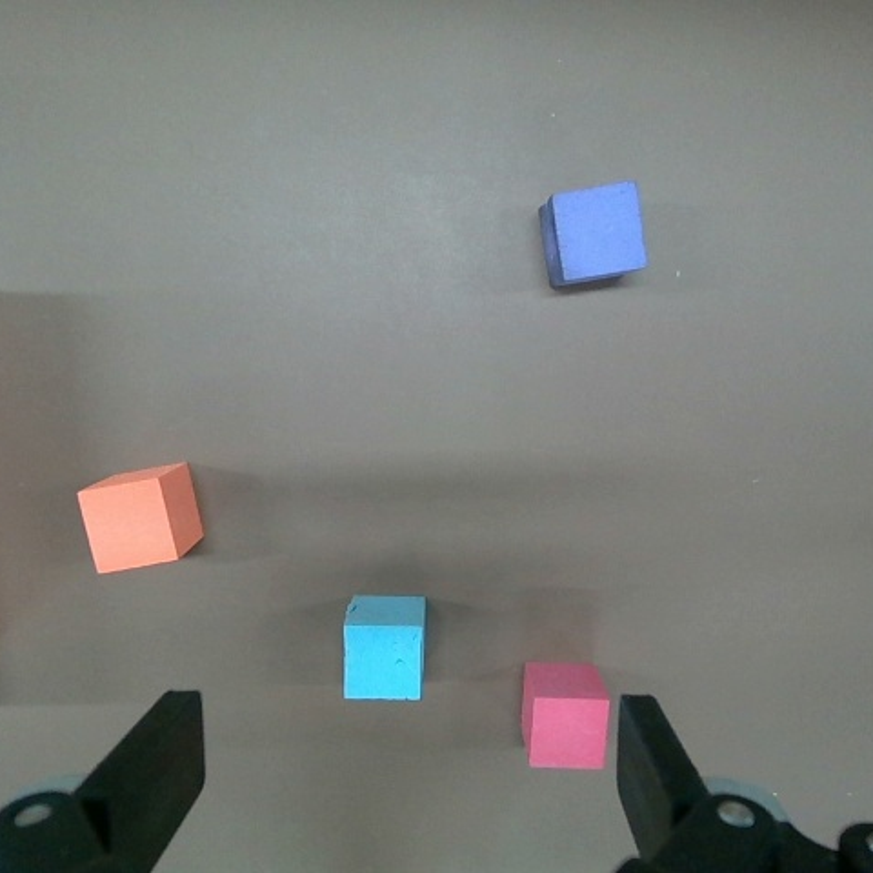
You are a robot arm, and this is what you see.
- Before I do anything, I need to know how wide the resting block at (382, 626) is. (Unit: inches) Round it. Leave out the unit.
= 2
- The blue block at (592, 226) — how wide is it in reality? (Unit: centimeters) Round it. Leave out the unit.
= 7
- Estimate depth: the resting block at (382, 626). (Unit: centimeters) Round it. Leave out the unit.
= 51
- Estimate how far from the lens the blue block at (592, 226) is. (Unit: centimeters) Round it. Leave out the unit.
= 48
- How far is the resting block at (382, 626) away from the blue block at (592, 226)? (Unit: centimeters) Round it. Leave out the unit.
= 32
